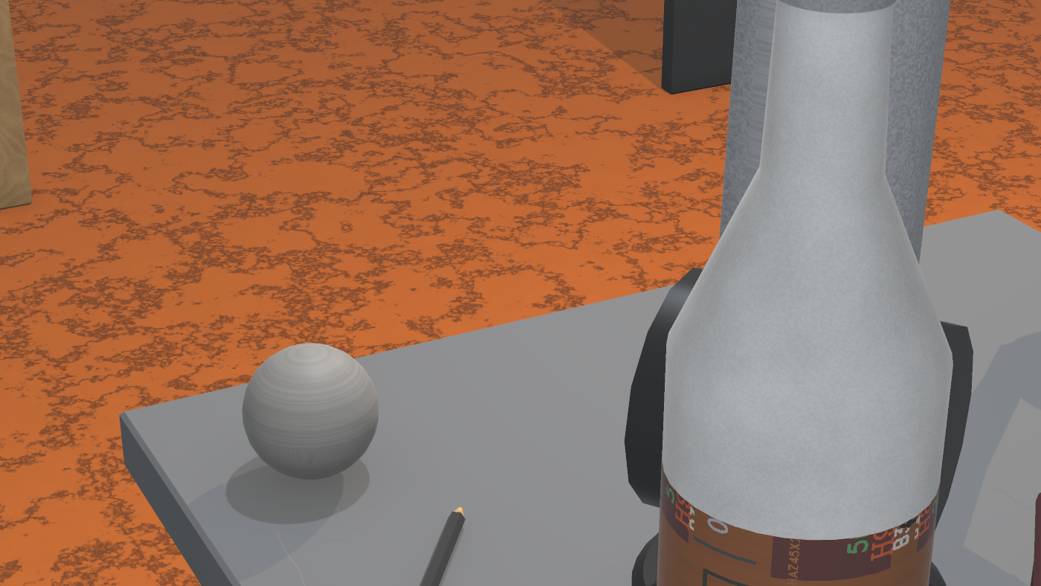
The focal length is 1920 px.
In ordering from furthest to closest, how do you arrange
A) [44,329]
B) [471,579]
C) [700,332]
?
[44,329] > [471,579] > [700,332]

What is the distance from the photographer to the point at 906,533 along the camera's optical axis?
507 mm

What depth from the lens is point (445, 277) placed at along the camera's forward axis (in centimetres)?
271.7

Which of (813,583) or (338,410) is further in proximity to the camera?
(338,410)

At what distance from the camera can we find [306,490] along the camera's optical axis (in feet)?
2.630

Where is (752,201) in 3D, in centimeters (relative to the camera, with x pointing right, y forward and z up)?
(5.9, 49.1, 2.3)

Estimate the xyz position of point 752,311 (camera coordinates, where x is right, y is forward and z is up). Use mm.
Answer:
(59, 486, -5)

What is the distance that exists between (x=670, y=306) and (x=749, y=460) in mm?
157

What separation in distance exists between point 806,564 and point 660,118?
2811mm

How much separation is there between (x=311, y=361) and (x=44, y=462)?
5.117ft

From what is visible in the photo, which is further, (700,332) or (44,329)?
(44,329)

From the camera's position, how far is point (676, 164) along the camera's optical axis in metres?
3.096

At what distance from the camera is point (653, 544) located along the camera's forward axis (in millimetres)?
702

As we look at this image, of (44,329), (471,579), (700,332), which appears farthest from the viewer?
(44,329)

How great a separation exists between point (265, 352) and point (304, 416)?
5.754 feet

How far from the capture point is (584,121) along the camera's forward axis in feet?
10.727

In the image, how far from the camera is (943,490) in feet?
2.173

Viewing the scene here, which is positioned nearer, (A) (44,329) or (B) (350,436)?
(B) (350,436)

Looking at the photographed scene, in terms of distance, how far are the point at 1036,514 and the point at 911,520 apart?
4.9cm

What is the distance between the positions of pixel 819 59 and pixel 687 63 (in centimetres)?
293.7

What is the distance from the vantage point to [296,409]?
776 mm

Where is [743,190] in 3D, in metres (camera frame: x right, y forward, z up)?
(0.070, 0.606, 0.032)

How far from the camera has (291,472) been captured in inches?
31.14
